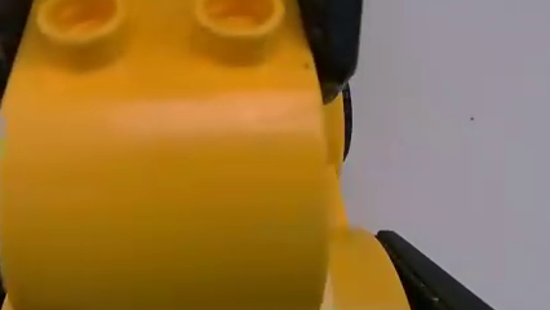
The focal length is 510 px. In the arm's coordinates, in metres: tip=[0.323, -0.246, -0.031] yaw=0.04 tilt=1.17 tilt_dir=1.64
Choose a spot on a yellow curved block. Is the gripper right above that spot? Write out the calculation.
Yellow curved block: at (162, 194)
Where the gripper would land: (207, 264)
Error right in the image ≈ 0.001 m
Error up in the image ≈ -0.012 m, ignoring height (the point only appears above the landing spot because of the viewpoint)
Image right, in the arm's axes = (cos(yaw), sin(yaw)) = (cos(0.04), sin(0.04)) = (0.999, 0.040)
Image up, in the arm's axes = (-sin(yaw), cos(yaw)) = (-0.040, 0.999)
Move = error right × image right + error up × image up = 0.001 × (0.999, 0.040) + (-0.012) × (-0.040, 0.999) = (0.001, -0.012) m
Goal = tip + move = (0.323, -0.246) + (0.001, -0.012) = (0.324, -0.258) m
Length of the move = √(0.001² + (-0.012)²) = 0.012 m
Lined up (within 0.02 m)? 0.012 < 0.02, so yes
